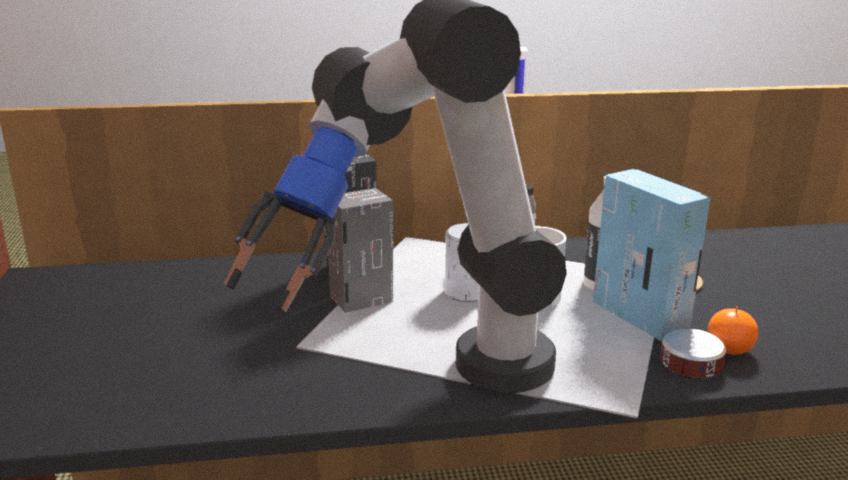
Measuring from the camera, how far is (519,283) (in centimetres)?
100.8

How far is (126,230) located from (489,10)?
99.5cm

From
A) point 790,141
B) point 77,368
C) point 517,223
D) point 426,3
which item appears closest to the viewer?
point 426,3

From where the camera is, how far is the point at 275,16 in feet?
13.321

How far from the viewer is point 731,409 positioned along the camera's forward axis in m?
1.070

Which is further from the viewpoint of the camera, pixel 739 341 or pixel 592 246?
pixel 592 246

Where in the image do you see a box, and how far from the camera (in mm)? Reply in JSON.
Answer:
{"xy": [362, 251], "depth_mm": 1239}

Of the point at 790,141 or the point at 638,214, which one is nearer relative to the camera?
the point at 638,214

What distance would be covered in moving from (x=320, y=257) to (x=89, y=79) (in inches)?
143.65

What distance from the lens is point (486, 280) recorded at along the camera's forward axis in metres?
1.008

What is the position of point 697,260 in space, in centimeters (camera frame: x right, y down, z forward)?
(39.6, 3.0, 116.9)

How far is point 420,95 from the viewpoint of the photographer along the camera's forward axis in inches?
37.67

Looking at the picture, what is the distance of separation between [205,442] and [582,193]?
1001 mm

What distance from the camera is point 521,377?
1.051 meters

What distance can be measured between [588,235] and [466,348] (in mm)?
351

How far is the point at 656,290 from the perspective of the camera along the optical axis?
1.177m

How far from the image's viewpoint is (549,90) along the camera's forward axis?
4.276 m

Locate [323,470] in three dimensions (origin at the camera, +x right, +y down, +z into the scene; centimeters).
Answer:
(-23.3, 53.5, 187.2)
